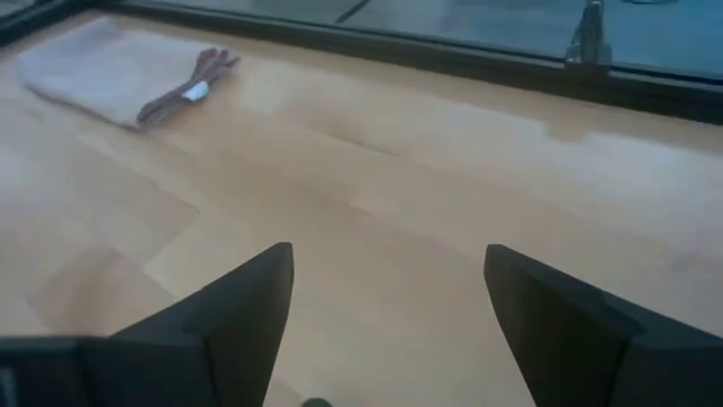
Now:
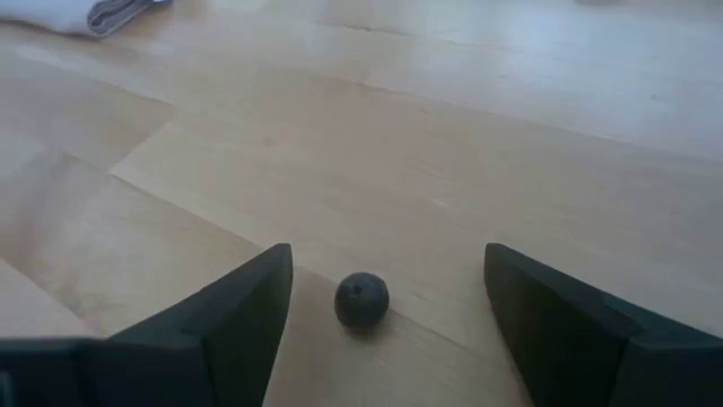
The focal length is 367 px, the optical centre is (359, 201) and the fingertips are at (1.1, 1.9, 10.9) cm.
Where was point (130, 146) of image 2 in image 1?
[162, 243]
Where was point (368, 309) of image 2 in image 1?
out of view
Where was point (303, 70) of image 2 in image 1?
[304, 183]
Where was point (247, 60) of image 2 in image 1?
[260, 167]
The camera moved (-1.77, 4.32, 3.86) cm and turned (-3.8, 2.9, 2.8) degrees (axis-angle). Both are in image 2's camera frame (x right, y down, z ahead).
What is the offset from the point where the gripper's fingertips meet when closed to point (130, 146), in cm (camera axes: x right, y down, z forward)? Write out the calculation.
Match in image 1: (162, 243)
Lens distortion: small
Corrected for the turn = (162, 243) rotated by (3.8, -2.9, -2.8) degrees = (141, 230)
Disparity in y = 230 − 146 = 84 px
Pixels from centre = 230 − 201 = 29 px
Depth = (focal length × move down − pixels from centre × move ahead) ÷ disparity = (367 × 4.32 − 29 × 3.86) ÷ 84 = (1585.44 − 111.94) ÷ 84 = 1473.5 ÷ 84 = 17.5 cm
Right of the camera = (x − centre x) × depth ÷ focal length = (130 − 359) × 17.5 ÷ 367 = -10.9 cm
Down from the camera = (y − centre y) × depth ÷ focal length = (146 − 201) × 17.5 ÷ 367 = -2.6 cm
From the fingertips = (right, down, depth) − fingertips = (-10.9, -2.6, 17.5) − (1.1, 1.9, 10.9) = (-12.0, -4.5, 6.6) cm
Would closing now pinch that exact spot? no
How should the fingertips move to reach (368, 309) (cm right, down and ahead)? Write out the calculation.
Match in image 1: out of view, so can't triangulate
Depth ≈ 10.1 cm
Right of the camera = (x − centre x) × depth ÷ focal length = (368 − 359) × 10.1 ÷ 367 = 0.2 cm
Down from the camera = (y − centre y) × depth ÷ focal length = (309 − 201) × 10.1 ÷ 367 = 3.0 cm
From the fingertips = (right, down, depth) − fingertips = (0.2, 3.0, 10.1) − (1.1, 1.9, 10.9) = (-0.9, 1.1, -0.8) cm
Would closing now pinch that exact spot? yes
